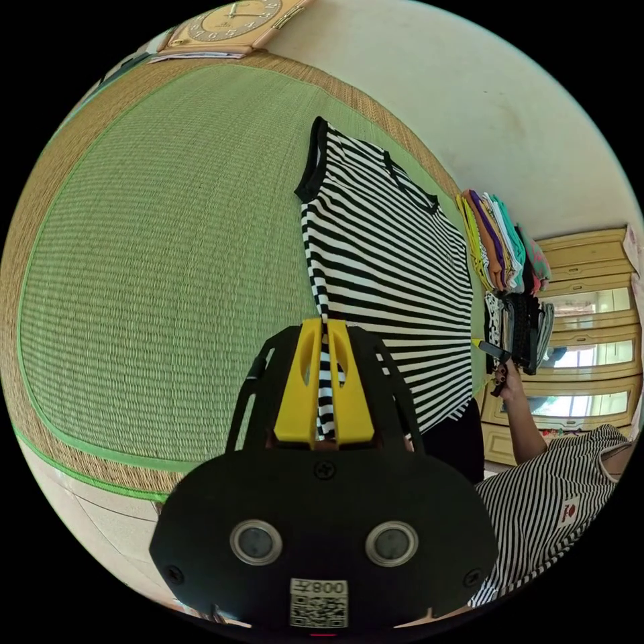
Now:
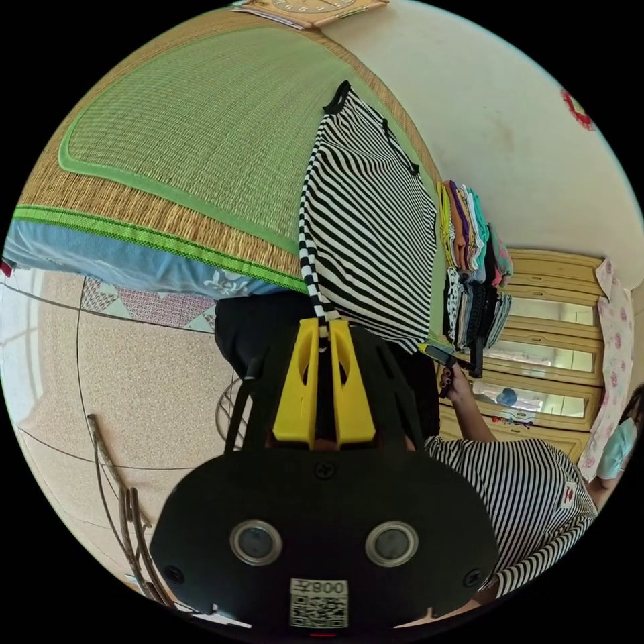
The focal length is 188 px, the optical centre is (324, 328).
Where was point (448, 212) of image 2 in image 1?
[476, 230]
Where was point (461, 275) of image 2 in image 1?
[499, 294]
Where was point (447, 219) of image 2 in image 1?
[476, 240]
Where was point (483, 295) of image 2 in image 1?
[524, 309]
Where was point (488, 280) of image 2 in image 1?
[527, 290]
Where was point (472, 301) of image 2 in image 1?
[514, 318]
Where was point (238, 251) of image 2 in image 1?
hidden
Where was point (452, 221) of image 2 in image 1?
[482, 241]
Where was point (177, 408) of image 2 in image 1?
hidden
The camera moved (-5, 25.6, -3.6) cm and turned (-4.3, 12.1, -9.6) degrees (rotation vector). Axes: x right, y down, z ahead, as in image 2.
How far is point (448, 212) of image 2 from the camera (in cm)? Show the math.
Match in image 1: (476, 230)
Lens distortion: too large to triangulate
Estimated depth ≈ 80.4 cm
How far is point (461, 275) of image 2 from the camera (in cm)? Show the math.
Match in image 1: (499, 294)
Lens distortion: too large to triangulate
Estimated depth ≈ 118.7 cm
